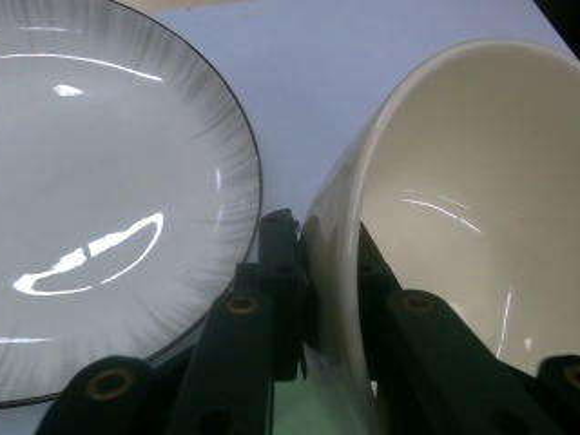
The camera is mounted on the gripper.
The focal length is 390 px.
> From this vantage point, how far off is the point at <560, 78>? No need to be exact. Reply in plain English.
The camera sees the point at <560, 78> at a depth of 10 cm.
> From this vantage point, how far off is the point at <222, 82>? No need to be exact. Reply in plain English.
The camera sees the point at <222, 82> at a depth of 20 cm.
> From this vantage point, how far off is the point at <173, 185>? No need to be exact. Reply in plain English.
The camera sees the point at <173, 185> at a depth of 19 cm.
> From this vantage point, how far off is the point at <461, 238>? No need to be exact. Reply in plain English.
The camera sees the point at <461, 238> at a depth of 15 cm.
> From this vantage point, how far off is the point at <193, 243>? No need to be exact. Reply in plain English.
The camera sees the point at <193, 243> at a depth of 18 cm.
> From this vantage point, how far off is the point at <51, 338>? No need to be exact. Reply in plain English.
The camera sees the point at <51, 338> at a depth of 15 cm.
